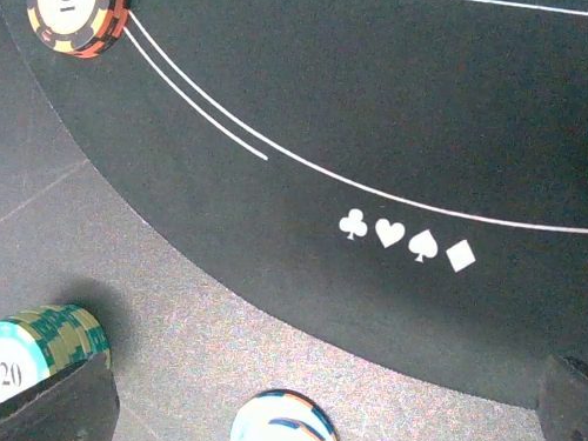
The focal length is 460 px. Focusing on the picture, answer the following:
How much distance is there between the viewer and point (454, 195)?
0.420ft

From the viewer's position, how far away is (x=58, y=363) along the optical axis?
0.165 metres

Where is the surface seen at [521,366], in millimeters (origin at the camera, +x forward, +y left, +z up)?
(124, -63, -40)

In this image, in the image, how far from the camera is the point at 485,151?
12.4cm

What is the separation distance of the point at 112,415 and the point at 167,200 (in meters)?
0.086

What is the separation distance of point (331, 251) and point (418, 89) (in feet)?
0.178

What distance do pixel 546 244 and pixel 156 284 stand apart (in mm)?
131

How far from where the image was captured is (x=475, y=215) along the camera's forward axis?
126mm

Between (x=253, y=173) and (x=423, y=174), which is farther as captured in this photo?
(x=253, y=173)

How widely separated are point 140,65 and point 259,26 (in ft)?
0.159

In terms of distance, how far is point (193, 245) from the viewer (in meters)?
0.164

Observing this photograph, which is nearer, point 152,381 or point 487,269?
point 487,269

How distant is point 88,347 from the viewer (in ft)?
0.586

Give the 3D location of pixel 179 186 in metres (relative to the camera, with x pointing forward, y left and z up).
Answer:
(0.164, 0.040, 0.012)

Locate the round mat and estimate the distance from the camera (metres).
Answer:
(413, 93), 0.131 metres

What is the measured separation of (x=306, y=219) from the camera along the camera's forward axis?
146 millimetres

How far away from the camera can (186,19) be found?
0.158 metres
